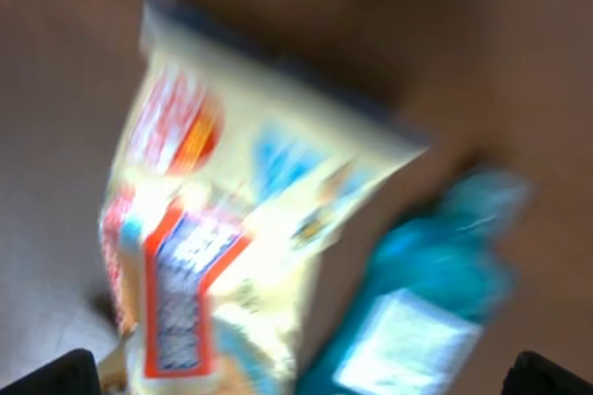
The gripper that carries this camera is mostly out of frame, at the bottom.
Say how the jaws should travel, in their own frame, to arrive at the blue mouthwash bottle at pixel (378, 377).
right by 4.3 cm / down by 11.5 cm / forward by 11.3 cm

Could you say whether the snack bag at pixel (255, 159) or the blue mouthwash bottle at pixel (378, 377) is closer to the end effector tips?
snack bag

